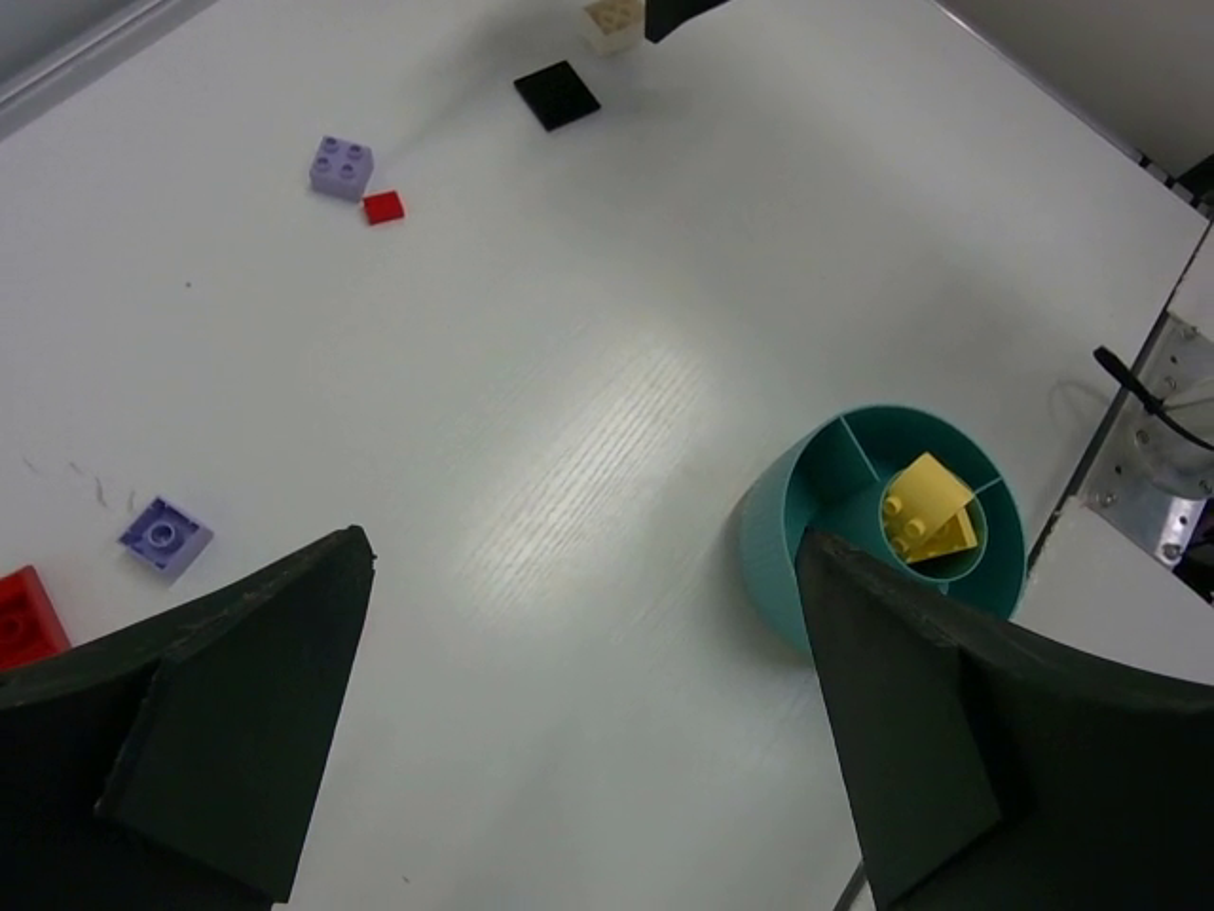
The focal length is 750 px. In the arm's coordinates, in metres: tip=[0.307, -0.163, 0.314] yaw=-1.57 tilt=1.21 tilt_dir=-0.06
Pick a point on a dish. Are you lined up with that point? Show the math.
Dish: pixel (769, 545)
Going straight down, the gripper lands at: (521, 659)
Error right in the picture ≈ 0.130 m
Error up in the picture ≈ 0.056 m
Picture right, in the arm's axes = (cos(yaw), sin(yaw)) = (cos(-1.57), sin(-1.57)) = (0.001, -1.000)
Picture up, in the arm's axes = (-sin(yaw), cos(yaw)) = (1.000, 0.001)
Move = error right × picture right + error up × picture up = 0.130 × (0.001, -1.000) + 0.056 × (1.000, 0.001) = (0.056, -0.130) m
Target = tip + move = (0.307, -0.163) + (0.056, -0.130) = (0.363, -0.293) m
Length of the move = √(0.056² + (-0.130)²) = 0.142 m
Lined up (within 0.02 m)? 0.142 ≥ 0.02, so no
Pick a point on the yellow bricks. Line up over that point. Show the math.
Yellow bricks: pixel (928, 509)
Going straight down, the gripper lands at: (521, 659)
Error right in the picture ≈ 0.196 m
Error up in the picture ≈ 0.064 m
Picture right, in the arm's axes = (cos(yaw), sin(yaw)) = (cos(-1.57), sin(-1.57)) = (0.001, -1.000)
Picture up, in the arm's axes = (-sin(yaw), cos(yaw)) = (1.000, 0.001)
Move = error right × picture right + error up × picture up = 0.196 × (0.001, -1.000) + 0.064 × (1.000, 0.001) = (0.064, -0.196) m
Target = tip + move = (0.307, -0.163) + (0.064, -0.196) = (0.371, -0.359) m
Length of the move = √(0.064² + (-0.196)²) = 0.206 m
Lined up to begin with (within 0.02 m)? 0.206 ≥ 0.02, so no
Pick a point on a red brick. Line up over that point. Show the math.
Red brick: pixel (23, 617)
Going straight down, the gripper lands at: (521, 659)
Error right in the picture ≈ -0.257 m
Error up in the picture ≈ 0.018 m
Picture right, in the arm's axes = (cos(yaw), sin(yaw)) = (cos(-1.57), sin(-1.57)) = (0.001, -1.000)
Picture up, in the arm's axes = (-sin(yaw), cos(yaw)) = (1.000, 0.001)
Move = error right × picture right + error up × picture up = -0.257 × (0.001, -1.000) + 0.018 × (1.000, 0.001) = (0.018, 0.257) m
Target = tip + move = (0.307, -0.163) + (0.018, 0.257) = (0.325, 0.094) m
Length of the move = √(0.018² + 0.257²) = 0.258 m
Lined up to begin with (within 0.02 m)? 0.258 ≥ 0.02, so no
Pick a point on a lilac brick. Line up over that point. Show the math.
Lilac brick: pixel (165, 536)
Going straight down, the gripper lands at: (521, 659)
Error right in the picture ≈ -0.198 m
Error up in the picture ≈ 0.063 m
Picture right, in the arm's axes = (cos(yaw), sin(yaw)) = (cos(-1.57), sin(-1.57)) = (0.001, -1.000)
Picture up, in the arm's axes = (-sin(yaw), cos(yaw)) = (1.000, 0.001)
Move = error right × picture right + error up × picture up = -0.198 × (0.001, -1.000) + 0.063 × (1.000, 0.001) = (0.063, 0.198) m
Target = tip + move = (0.307, -0.163) + (0.063, 0.198) = (0.370, 0.035) m
Length of the move = √(0.063² + 0.198²) = 0.208 m
Lined up to begin with (within 0.02 m)? 0.208 ≥ 0.02, so no
